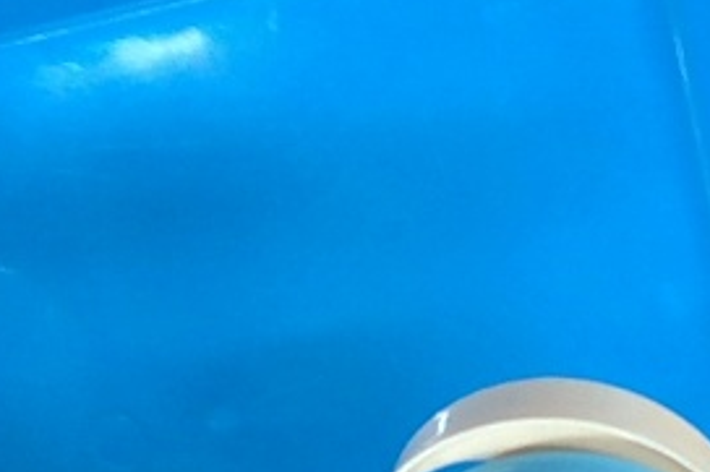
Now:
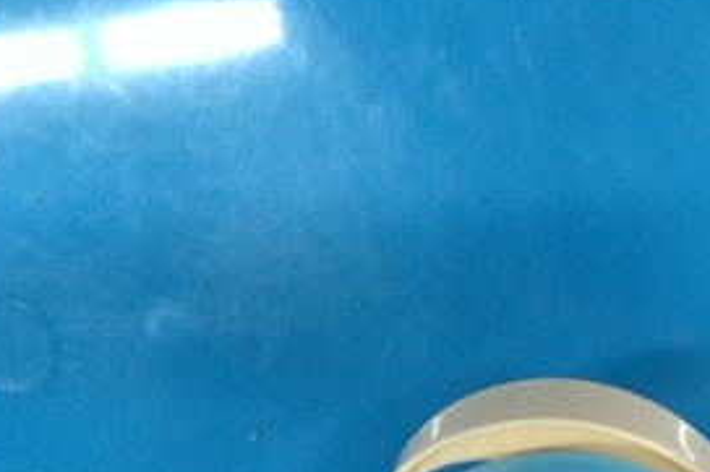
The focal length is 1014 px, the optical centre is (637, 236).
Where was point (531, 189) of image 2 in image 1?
[452, 325]
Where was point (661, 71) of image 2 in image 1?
[528, 250]
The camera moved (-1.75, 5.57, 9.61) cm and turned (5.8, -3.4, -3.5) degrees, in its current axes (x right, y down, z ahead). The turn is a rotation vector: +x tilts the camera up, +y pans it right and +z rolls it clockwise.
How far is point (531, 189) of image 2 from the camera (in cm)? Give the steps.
Same point in image 1: (452, 325)
Lens distortion: small
Corrected for the turn = (452, 325) rotated by (-5.8, 3.4, 3.5) degrees = (503, 419)
Disparity in y = 419 - 189 = 230 px
Pixels from centre = 419 - 236 = 183 px
Depth = (focal length * move down - pixels from centre * move ahead) / disparity = (1014 * 5.57 - 183 * 9.61) / 230 = (5647.98 - 1758.63) / 230 = 3889.35 / 230 = 16.9 cm
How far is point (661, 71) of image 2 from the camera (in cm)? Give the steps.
Same point in image 1: (528, 250)
Lens distortion: small
Corrected for the turn = (528, 250) rotated by (-5.8, 3.4, 3.5) degrees = (584, 348)
Disparity in y = 348 - 71 = 277 px
Pixels from centre = 348 - 236 = 112 px
Depth = (focal length * move down - pixels from centre * move ahead) / disparity = (1014 * 5.57 - 112 * 9.61) / 277 = (5647.98 - 1076.32) / 277 = 4571.66 / 277 = 16.5 cm
